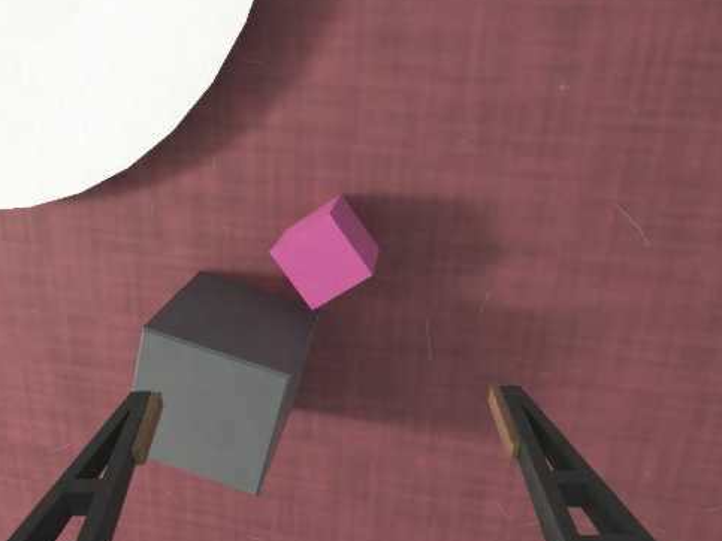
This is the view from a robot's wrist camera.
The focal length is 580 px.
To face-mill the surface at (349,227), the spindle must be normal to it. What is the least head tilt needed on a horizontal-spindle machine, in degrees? 1
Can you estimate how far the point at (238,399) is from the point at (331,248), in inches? 2.3
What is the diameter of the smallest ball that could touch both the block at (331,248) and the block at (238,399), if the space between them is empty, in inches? 0.5
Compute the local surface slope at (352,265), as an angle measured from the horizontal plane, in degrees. 1
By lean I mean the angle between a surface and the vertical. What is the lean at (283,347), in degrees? 0
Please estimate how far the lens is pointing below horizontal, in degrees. 67
